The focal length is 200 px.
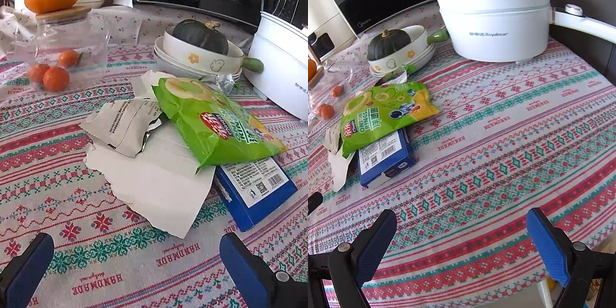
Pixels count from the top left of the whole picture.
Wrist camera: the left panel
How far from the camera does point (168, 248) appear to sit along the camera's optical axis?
0.15 metres

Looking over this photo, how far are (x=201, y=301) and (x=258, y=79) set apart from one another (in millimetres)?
400

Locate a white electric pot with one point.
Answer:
[297, 66]

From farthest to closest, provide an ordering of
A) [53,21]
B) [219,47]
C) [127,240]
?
[219,47]
[53,21]
[127,240]

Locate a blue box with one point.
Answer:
(255, 189)

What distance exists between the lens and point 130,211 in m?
0.17

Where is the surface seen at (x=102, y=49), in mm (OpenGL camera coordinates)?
(-89, 194, -322)

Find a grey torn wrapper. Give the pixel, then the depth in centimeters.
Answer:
(121, 121), 19.6 centimeters

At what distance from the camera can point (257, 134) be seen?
23.6 cm

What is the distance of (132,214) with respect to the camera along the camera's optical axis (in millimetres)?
165

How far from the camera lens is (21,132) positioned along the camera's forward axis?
20.7 centimetres

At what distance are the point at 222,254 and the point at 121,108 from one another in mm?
161

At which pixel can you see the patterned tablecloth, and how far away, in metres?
[111, 283], 0.124 metres

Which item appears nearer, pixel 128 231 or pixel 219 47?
pixel 128 231

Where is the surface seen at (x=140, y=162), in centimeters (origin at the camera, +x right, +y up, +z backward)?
(-1.3, -0.8, -19.0)

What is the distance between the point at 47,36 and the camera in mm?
215

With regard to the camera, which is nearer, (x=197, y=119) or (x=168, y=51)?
(x=197, y=119)

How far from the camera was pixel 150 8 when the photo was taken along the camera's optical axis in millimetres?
358

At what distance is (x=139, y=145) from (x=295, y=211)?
0.20m

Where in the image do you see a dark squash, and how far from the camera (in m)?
(199,43), 0.270 m

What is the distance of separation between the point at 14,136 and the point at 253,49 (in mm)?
464

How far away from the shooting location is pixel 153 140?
20.5cm
